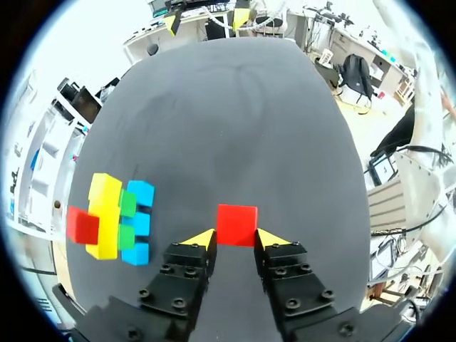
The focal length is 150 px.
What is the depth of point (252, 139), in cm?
21.8
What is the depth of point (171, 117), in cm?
25.1
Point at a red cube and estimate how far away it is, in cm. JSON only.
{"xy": [236, 220], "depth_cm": 11.2}
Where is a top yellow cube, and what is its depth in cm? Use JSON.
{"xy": [111, 189], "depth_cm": 12.2}
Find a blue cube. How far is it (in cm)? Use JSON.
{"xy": [137, 256], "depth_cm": 14.1}
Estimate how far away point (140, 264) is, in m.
0.144
